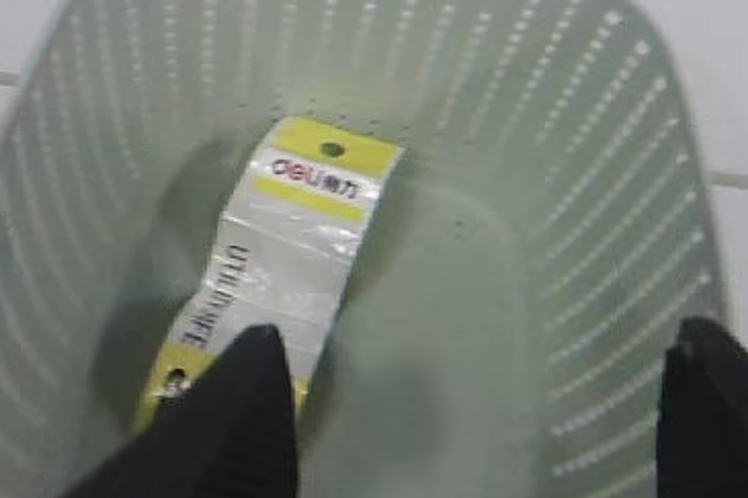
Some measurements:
Q: do i go right to grab the pale green basket located at x=626, y=160?
A: yep
Q: how far forward along the gripper's pointing direction is the pale green basket located at x=626, y=160 relative to the finger tips
Reply in plain English.
A: Roughly 5.4 in ahead of the tips.
